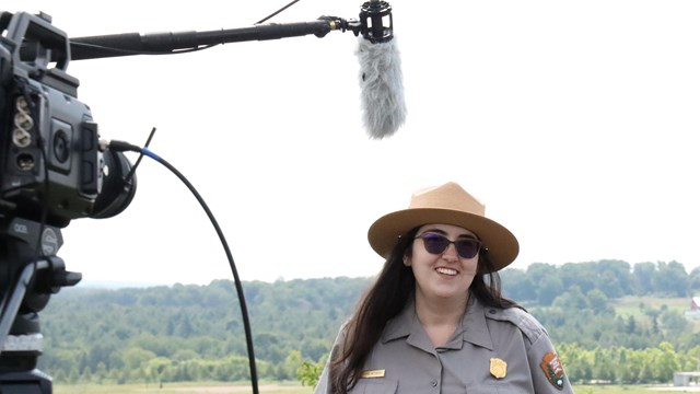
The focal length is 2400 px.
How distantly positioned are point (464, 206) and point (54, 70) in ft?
6.06

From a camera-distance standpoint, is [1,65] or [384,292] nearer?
[1,65]

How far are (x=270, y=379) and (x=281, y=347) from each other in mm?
4977

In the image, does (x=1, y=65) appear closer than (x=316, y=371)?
Yes

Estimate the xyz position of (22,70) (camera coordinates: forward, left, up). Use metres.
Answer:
(4.09, 0.56, 0.21)

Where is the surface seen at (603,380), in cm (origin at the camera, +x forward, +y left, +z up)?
(7656, -807, -584)

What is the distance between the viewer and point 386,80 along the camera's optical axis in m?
8.07

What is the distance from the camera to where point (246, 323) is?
4.70 metres

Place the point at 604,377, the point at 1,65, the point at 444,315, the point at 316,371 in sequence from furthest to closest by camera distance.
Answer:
the point at 604,377 → the point at 316,371 → the point at 444,315 → the point at 1,65

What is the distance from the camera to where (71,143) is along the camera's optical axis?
423 cm

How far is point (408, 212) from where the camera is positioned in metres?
6.01

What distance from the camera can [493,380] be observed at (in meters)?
5.70

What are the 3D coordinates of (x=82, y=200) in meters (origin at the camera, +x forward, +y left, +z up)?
(4.32, 0.48, -0.01)

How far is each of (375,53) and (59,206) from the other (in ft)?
12.6

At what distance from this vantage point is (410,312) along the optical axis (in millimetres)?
6103

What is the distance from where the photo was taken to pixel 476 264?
5.91m

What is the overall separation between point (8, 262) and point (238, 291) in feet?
2.04

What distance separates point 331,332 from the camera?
7.22 metres

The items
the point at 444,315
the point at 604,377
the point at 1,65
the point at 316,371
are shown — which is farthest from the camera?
the point at 604,377

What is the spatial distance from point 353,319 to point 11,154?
228 centimetres

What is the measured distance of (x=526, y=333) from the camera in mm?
5840

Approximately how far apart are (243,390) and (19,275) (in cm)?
6818

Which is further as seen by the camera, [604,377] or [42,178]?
[604,377]
